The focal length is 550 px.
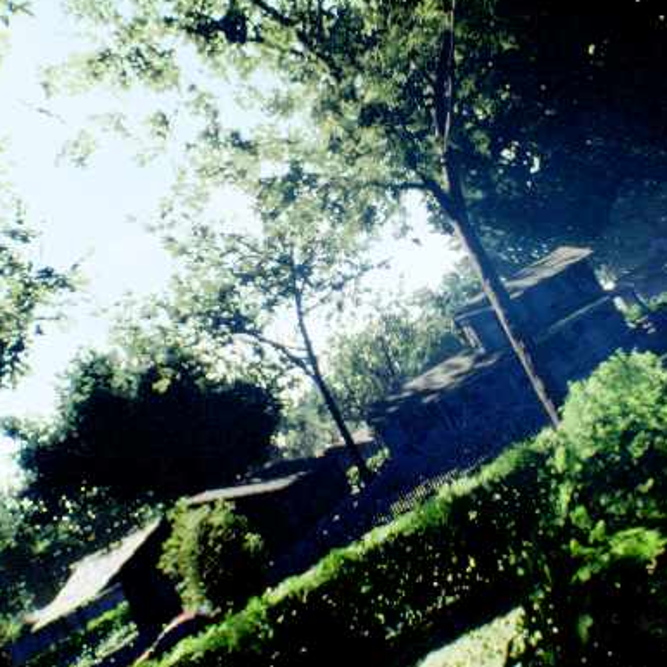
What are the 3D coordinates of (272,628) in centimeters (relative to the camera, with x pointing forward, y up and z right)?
(1405, -670, -129)

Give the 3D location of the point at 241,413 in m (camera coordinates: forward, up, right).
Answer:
(54.63, -7.15, -8.29)

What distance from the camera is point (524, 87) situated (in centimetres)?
3119

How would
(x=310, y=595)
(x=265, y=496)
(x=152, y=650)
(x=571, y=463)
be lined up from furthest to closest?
(x=265, y=496) > (x=152, y=650) > (x=310, y=595) > (x=571, y=463)

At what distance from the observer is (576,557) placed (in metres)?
3.98

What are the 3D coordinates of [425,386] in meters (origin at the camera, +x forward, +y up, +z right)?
(44.23, -3.99, 7.54)

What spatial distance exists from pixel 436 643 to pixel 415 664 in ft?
2.00

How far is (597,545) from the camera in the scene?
4.31m

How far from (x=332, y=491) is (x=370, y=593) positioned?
36431 mm

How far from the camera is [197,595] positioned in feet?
58.4

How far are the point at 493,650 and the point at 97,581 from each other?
115 ft

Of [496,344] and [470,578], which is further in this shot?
[496,344]

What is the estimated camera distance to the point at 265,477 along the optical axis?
4349cm

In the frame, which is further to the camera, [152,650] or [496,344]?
[496,344]

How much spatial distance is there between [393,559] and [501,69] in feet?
83.0

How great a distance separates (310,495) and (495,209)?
25.6 metres

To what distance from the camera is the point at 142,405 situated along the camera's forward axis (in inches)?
2273

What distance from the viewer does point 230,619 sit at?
47.3ft

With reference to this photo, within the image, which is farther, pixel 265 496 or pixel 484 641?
pixel 265 496

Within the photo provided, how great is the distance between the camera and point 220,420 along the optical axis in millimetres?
54218

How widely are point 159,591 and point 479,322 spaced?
1076 inches

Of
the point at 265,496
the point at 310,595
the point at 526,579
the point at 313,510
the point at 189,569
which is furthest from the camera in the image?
the point at 313,510

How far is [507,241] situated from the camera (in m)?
29.6
